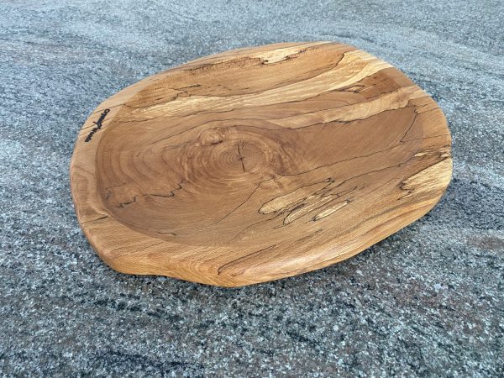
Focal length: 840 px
the spalted beech platter at (259, 163) real-world length: 400 millimeters.
